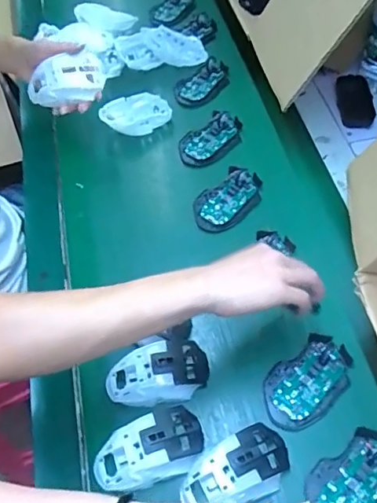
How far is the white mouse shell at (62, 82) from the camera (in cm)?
71.2
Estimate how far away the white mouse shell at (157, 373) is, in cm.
56.4
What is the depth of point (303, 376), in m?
0.556
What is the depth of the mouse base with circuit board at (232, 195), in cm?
71.3
